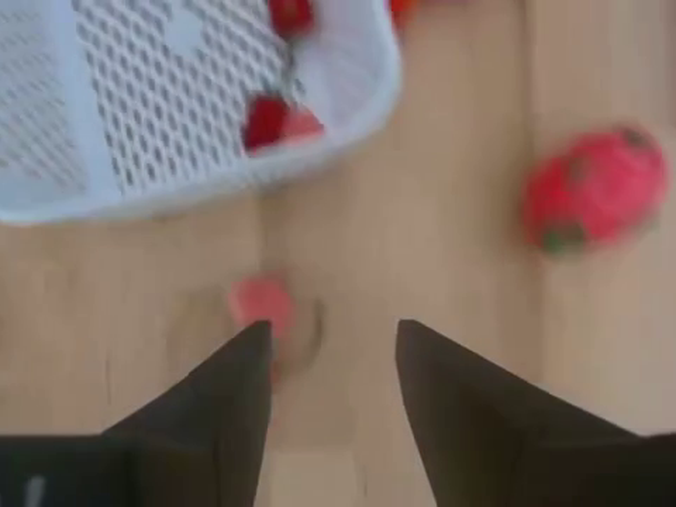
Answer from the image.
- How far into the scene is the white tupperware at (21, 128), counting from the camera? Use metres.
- 0.200 metres
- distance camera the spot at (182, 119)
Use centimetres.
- 22.3 centimetres
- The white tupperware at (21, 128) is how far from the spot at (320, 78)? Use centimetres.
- 14.4 centimetres
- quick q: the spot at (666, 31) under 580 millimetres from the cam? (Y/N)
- Y
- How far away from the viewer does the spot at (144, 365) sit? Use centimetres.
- 21.6 centimetres
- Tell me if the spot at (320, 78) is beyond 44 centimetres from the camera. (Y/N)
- N
